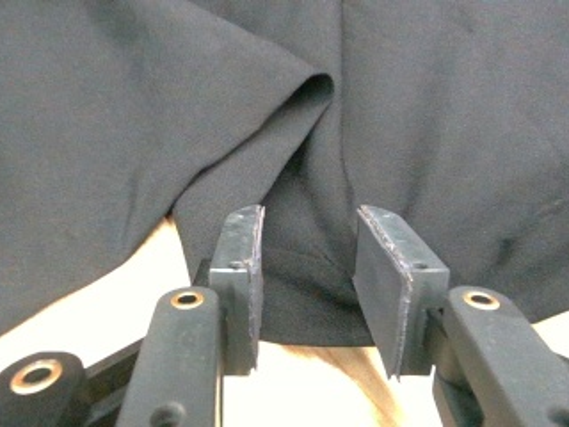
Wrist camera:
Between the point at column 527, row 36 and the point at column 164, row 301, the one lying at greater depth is the point at column 527, row 36.
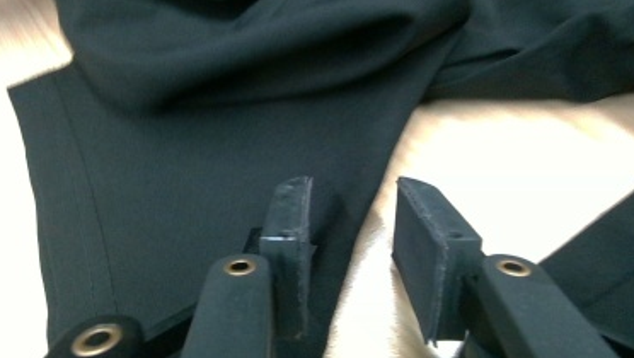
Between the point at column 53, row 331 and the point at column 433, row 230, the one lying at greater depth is the point at column 53, row 331.
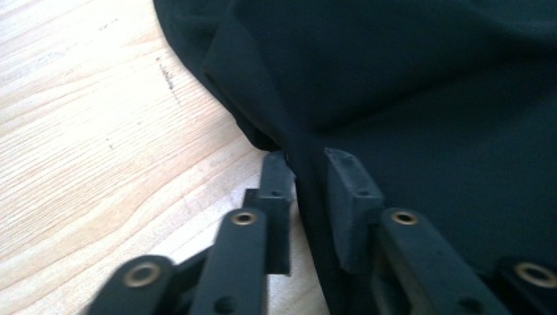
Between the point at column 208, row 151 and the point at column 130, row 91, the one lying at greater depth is the point at column 130, row 91.
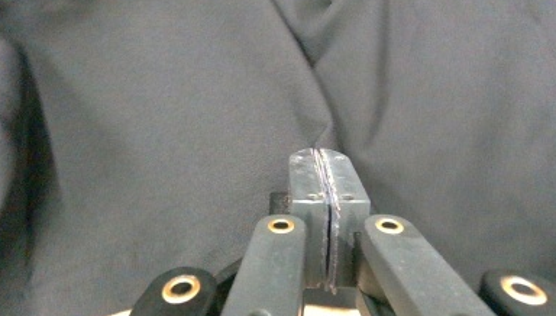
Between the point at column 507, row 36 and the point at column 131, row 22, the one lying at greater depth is the point at column 131, row 22.
